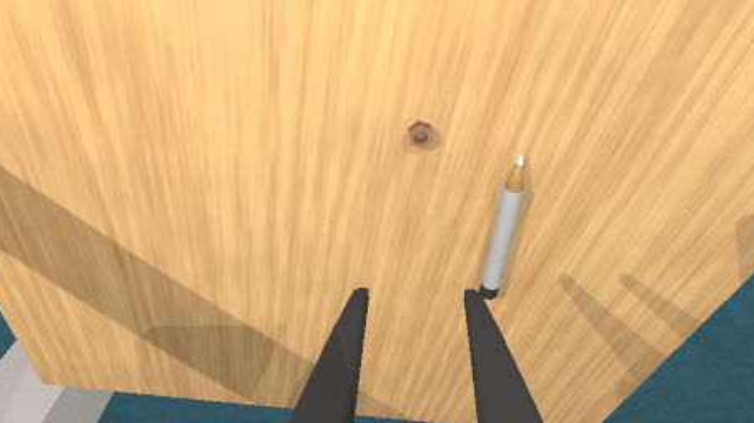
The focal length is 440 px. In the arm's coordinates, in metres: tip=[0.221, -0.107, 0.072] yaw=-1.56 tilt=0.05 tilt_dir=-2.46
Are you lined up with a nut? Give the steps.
Nut: pixel (423, 140)
Where the gripper would land: (410, 114)
Gap right in the image: about 0.007 m
Gap up in the image: about -0.014 m
Image right, in the arm's axes = (cos(yaw), sin(yaw)) = (cos(-1.56), sin(-1.56)) = (0.011, -1.000)
Image up, in the arm's axes = (-sin(yaw), cos(yaw)) = (1.000, 0.011)
Move = gap right * image right + gap up * image up = 0.007 * (0.011, -1.000) + (-0.014) * (1.000, 0.011) = (-0.014, -0.007) m
Goal = tip + move = (0.221, -0.107) + (-0.014, -0.007) = (0.207, -0.114) m
Length of the move = sqrt((-0.014)^2 + (-0.007)^2) = 0.016 m
Lined up (within 0.02 m)? 0.016 < 0.02, so yes
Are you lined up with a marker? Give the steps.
Marker: pixel (503, 232)
Where the gripper would land: (410, 114)
Gap right in the image: about 0.059 m
Gap up in the image: about -0.077 m
Image right, in the arm's axes = (cos(yaw), sin(yaw)) = (cos(-1.56), sin(-1.56)) = (0.011, -1.000)
Image up, in the arm's axes = (-sin(yaw), cos(yaw)) = (1.000, 0.011)
Move = gap right * image right + gap up * image up = 0.059 * (0.011, -1.000) + (-0.077) * (1.000, 0.011) = (-0.076, -0.060) m
Goal = tip + move = (0.221, -0.107) + (-0.076, -0.060) = (0.145, -0.167) m
Length of the move = sqrt((-0.076)^2 + (-0.060)^2) = 0.097 m
Lined up (within 0.02 m)? 0.097 >= 0.02, so no
